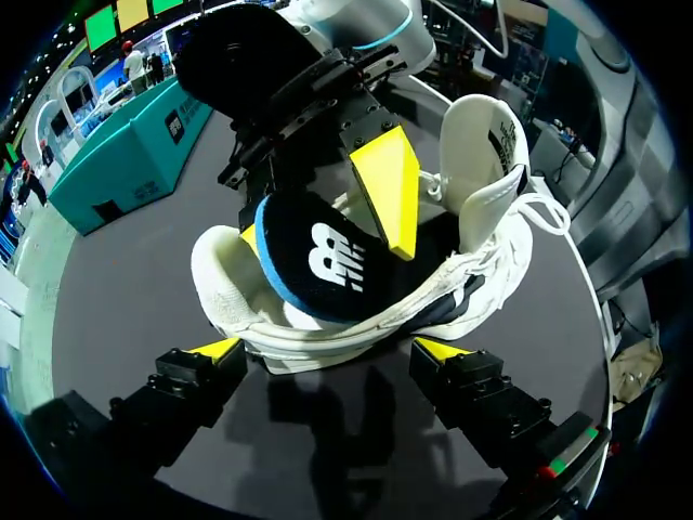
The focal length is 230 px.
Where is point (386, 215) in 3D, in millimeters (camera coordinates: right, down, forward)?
(15, -14, 72)

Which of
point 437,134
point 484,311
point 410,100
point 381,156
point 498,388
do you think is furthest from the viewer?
point 410,100

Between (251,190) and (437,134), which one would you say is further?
(437,134)

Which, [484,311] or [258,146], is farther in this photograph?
[484,311]

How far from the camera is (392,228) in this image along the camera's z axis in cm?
7.0

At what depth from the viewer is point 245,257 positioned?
0.111m

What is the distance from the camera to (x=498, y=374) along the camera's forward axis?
60 mm

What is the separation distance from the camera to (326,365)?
0.168m

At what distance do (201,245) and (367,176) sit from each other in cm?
7.3

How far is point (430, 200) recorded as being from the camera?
0.140m

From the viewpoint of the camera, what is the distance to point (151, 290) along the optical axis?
0.654 ft

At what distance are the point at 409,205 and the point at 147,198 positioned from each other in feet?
1.273

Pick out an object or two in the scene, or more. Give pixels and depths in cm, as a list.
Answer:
- insole (315, 265): 8.8 cm

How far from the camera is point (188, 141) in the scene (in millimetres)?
320

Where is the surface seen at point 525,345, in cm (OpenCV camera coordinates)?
(19.7, 9.0, 17.0)

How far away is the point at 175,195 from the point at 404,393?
15.07 inches

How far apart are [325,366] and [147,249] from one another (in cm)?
27.0

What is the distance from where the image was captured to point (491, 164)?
0.086 m
